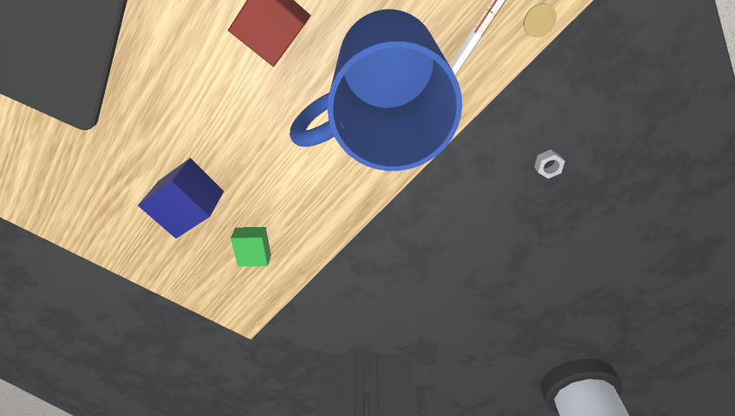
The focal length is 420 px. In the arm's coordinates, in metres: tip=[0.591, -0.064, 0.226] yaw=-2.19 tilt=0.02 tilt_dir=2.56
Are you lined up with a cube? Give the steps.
Cube: at (269, 26)
Where the gripper would land: (368, 71)
Error right in the picture ~ -0.063 m
Error up in the picture ~ 0.036 m
Picture right, in the arm's axes = (cos(yaw), sin(yaw)) = (cos(-2.19), sin(-2.19)) = (-0.580, -0.814)
Picture up, in the arm's axes = (-sin(yaw), cos(yaw)) = (0.814, -0.580)
Move = error right * picture right + error up * picture up = -0.063 * (-0.580, -0.814) + 0.036 * (0.814, -0.580) = (0.066, 0.030) m
Goal = tip + move = (0.591, -0.064) + (0.066, 0.030) = (0.657, -0.034) m
Distance to move = sqrt(0.066**2 + 0.030**2) = 0.072 m
Lined up (within 0.02 m)? 0.072 >= 0.02, so no
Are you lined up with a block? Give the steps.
Block: at (182, 198)
Where the gripper would land: (368, 71)
Error right in the picture ~ -0.146 m
Error up in the picture ~ -0.089 m
Picture right, in the arm's axes = (cos(yaw), sin(yaw)) = (cos(-2.19), sin(-2.19)) = (-0.580, -0.814)
Picture up, in the arm's axes = (-sin(yaw), cos(yaw)) = (0.814, -0.580)
Move = error right * picture right + error up * picture up = -0.146 * (-0.580, -0.814) + (-0.089) * (0.814, -0.580) = (0.012, 0.170) m
Goal = tip + move = (0.591, -0.064) + (0.012, 0.170) = (0.603, 0.106) m
Distance to move = sqrt(0.012**2 + 0.170**2) = 0.170 m
Lined up (within 0.02 m)? 0.170 >= 0.02, so no
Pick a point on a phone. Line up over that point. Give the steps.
Phone: at (59, 55)
Where the gripper would land: (368, 71)
Error right in the picture ~ -0.221 m
Error up in the picture ~ 0.011 m
Picture right, in the arm's axes = (cos(yaw), sin(yaw)) = (cos(-2.19), sin(-2.19)) = (-0.580, -0.814)
Picture up, in the arm's axes = (-sin(yaw), cos(yaw)) = (0.814, -0.580)
Move = error right * picture right + error up * picture up = -0.221 * (-0.580, -0.814) + 0.011 * (0.814, -0.580) = (0.137, 0.174) m
Goal = tip + move = (0.591, -0.064) + (0.137, 0.174) = (0.728, 0.110) m
Distance to move = sqrt(0.137**2 + 0.174**2) = 0.221 m
Lined up before moving (within 0.02 m)? 0.221 >= 0.02, so no
